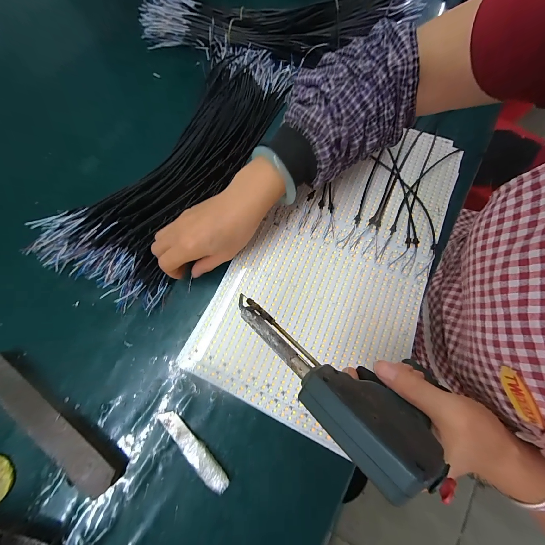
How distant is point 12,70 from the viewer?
0.57m

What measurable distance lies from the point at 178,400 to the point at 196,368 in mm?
54

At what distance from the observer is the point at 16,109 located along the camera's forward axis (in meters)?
0.61

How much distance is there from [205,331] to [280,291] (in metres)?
0.10

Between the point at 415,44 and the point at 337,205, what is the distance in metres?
0.17

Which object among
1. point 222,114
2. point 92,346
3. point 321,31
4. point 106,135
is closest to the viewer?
point 92,346

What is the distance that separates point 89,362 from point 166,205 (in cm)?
22.0

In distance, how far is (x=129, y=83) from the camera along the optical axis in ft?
2.19

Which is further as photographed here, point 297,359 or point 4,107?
point 4,107

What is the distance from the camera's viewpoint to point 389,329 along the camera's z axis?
289 millimetres

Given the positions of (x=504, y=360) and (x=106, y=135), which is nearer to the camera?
(x=504, y=360)

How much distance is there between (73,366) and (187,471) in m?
0.19

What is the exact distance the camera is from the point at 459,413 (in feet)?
0.54

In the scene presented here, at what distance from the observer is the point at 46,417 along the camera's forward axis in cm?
27.0

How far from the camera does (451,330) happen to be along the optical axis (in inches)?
10.55

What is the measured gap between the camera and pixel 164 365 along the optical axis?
0.30 meters

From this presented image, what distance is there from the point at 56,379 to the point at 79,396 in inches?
1.43

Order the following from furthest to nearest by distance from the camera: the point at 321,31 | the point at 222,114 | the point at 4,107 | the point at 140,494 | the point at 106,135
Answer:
the point at 106,135
the point at 4,107
the point at 321,31
the point at 222,114
the point at 140,494

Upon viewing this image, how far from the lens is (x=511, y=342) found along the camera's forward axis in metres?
0.18

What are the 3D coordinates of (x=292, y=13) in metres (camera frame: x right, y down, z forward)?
(0.033, -0.431, 0.399)

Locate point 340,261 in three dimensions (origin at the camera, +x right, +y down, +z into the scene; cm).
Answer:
(8.8, -1.5, 31.0)

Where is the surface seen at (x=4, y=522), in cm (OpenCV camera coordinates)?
(-27.5, 25.7, 24.6)
